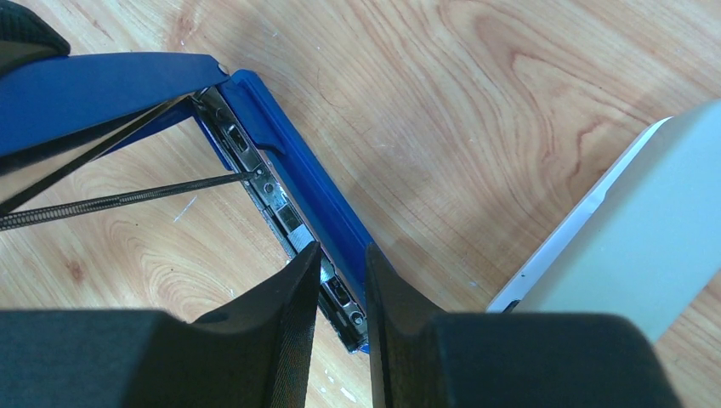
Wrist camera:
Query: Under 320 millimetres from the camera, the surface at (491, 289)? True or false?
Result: True.
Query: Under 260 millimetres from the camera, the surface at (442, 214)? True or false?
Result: True.
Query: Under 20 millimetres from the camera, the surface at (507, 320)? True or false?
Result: False.
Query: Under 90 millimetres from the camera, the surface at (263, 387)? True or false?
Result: True.
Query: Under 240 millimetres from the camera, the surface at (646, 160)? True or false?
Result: True.
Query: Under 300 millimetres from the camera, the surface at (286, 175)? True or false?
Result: True.
